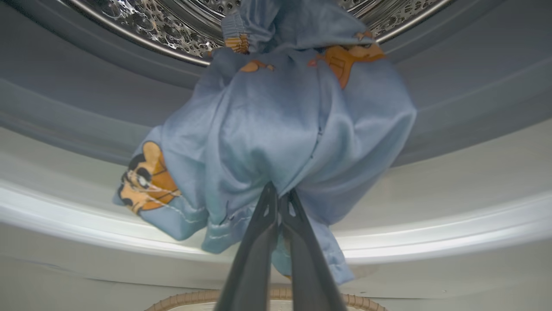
What is the distance between the camera and the point at (423, 35)? Measure in cm. Number only.
9.8
is the point at (353, 55) closer than 20cm to the camera
yes
How far from the camera would you say the point at (97, 281) is? Measure in cm. Number only.
21.6
quick q: the point at (356, 49) under 8cm from the cam?
no
Camera distance of the point at (45, 290)? Measure in cm. Number only.
20.4
